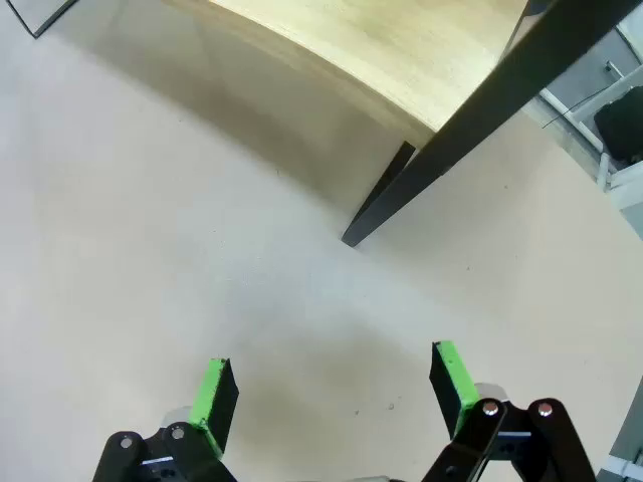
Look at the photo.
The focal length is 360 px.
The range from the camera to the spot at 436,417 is 24.9 centimeters.
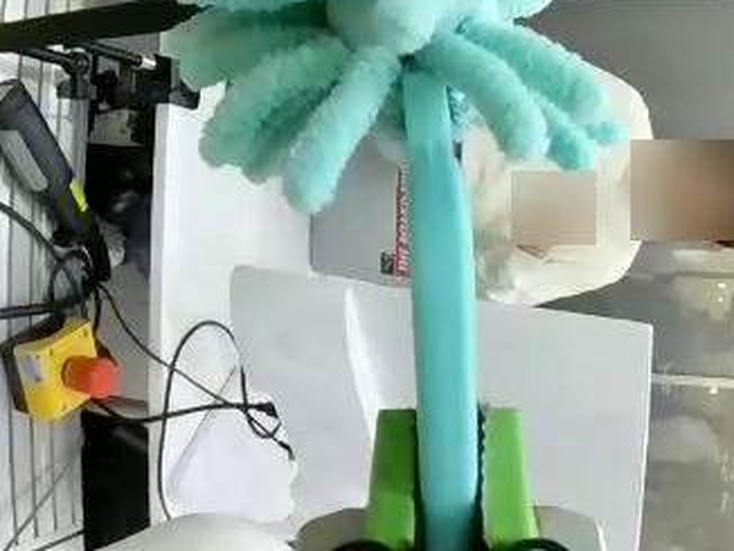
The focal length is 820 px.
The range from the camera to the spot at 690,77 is 240.3 centimeters.
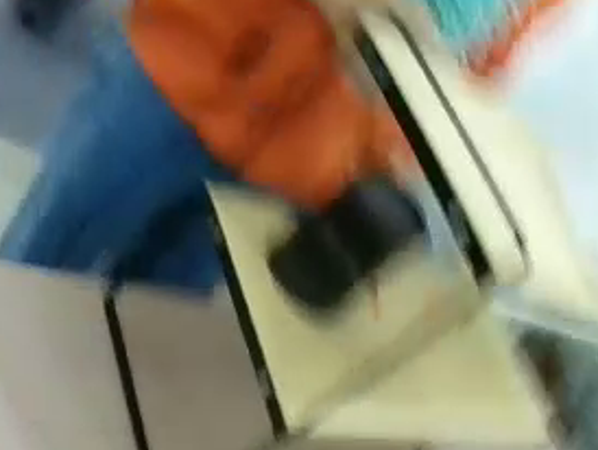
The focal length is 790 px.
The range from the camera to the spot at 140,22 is 92.4 centimeters.
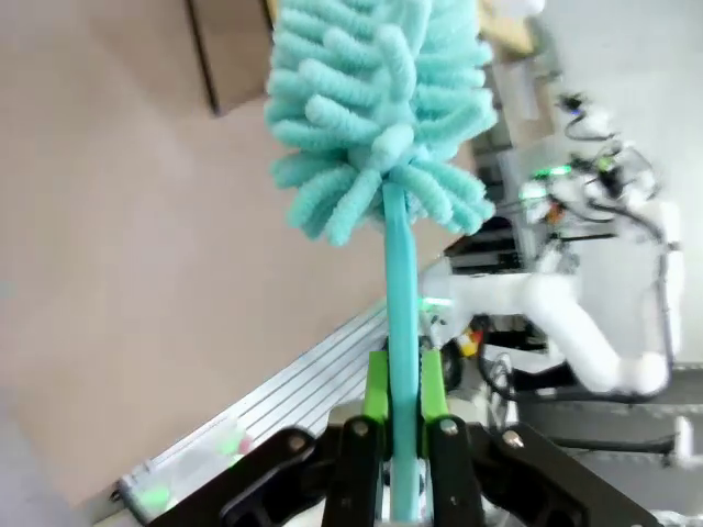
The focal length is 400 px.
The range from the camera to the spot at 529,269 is 205.4 centimeters.
